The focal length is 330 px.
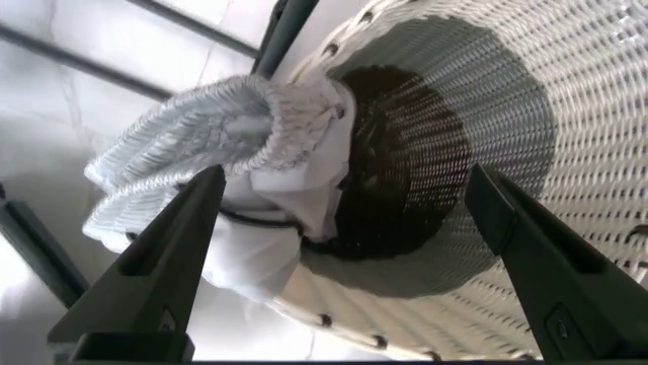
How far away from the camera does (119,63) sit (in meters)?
0.560

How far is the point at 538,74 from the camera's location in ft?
1.506

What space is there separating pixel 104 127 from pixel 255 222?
497 mm

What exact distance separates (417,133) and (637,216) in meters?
0.388

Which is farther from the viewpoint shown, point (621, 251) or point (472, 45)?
point (472, 45)

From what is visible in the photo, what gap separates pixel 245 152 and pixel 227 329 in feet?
1.792

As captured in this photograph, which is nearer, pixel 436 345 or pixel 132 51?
pixel 436 345

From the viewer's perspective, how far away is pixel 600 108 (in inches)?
16.64

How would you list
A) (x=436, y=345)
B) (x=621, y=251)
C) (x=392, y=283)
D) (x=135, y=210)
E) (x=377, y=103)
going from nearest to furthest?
(x=135, y=210) < (x=436, y=345) < (x=621, y=251) < (x=392, y=283) < (x=377, y=103)

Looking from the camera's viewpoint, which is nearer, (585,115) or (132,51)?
(585,115)

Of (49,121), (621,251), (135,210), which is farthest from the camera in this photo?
(49,121)

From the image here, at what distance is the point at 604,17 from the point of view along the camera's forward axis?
35.9cm

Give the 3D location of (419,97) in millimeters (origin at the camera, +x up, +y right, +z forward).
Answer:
(159, 187, 612)

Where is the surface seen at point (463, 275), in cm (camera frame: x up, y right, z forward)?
(-11.6, 17.9, 40.7)

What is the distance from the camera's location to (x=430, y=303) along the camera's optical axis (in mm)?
349

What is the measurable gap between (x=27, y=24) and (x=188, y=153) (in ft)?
1.889

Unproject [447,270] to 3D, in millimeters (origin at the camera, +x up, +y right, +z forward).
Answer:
(-117, 170, 437)

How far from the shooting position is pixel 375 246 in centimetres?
63.2

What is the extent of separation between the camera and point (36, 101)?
521mm

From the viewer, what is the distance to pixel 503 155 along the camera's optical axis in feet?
1.798

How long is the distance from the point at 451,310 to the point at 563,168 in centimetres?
27.8

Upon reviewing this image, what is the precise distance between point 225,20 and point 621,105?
2.087 ft

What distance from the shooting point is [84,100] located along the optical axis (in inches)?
21.32
